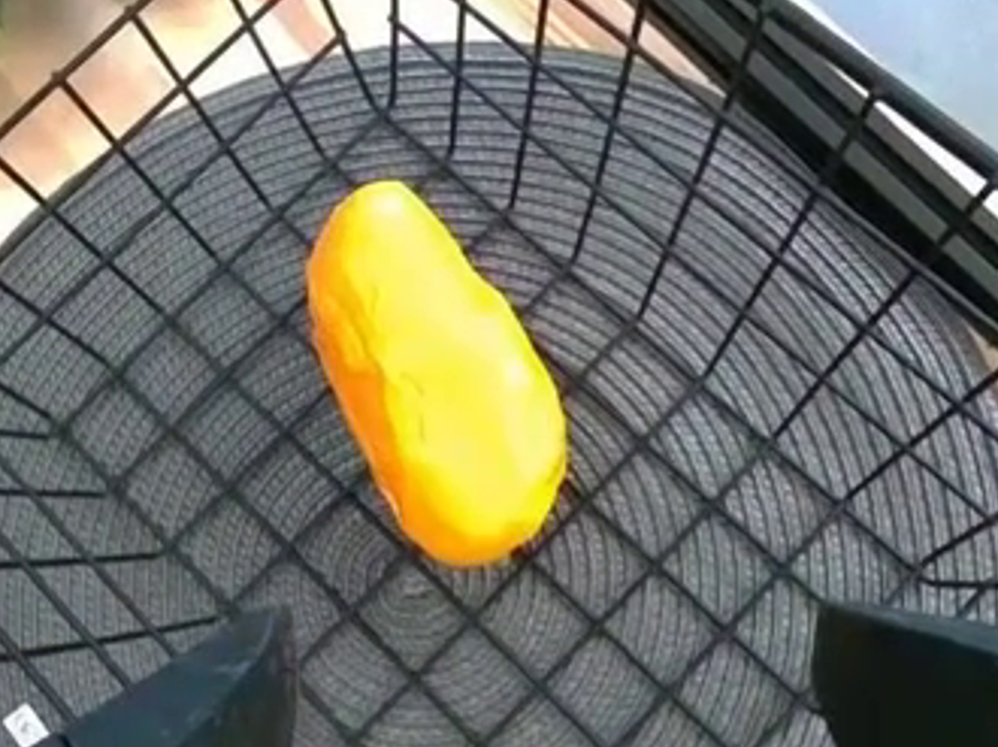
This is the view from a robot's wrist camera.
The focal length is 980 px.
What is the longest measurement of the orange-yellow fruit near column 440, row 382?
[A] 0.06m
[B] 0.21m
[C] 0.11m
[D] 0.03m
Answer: C
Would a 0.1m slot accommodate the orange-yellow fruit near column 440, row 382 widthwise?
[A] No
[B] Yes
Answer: B
